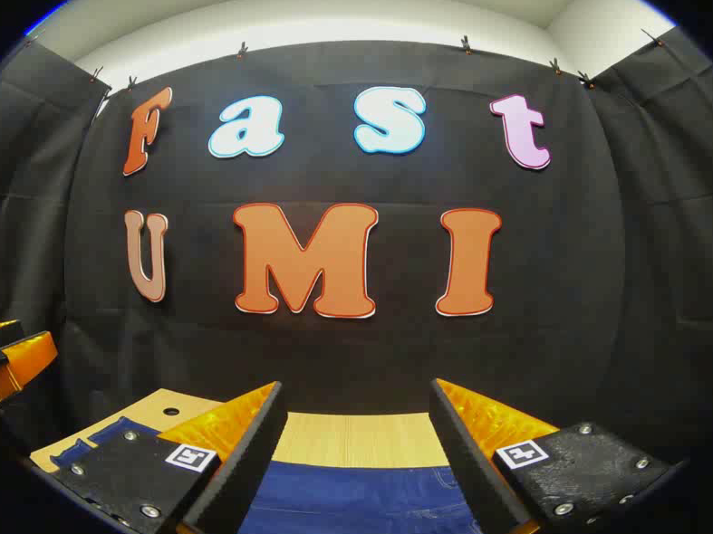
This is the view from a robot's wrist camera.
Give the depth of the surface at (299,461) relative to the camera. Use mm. around 517 mm
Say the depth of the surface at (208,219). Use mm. around 643 mm
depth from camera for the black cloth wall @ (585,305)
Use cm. around 66.7 cm
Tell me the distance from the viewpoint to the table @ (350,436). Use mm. around 640 mm
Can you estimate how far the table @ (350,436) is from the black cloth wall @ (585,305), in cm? around 80.3 cm
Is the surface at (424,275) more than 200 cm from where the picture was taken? no
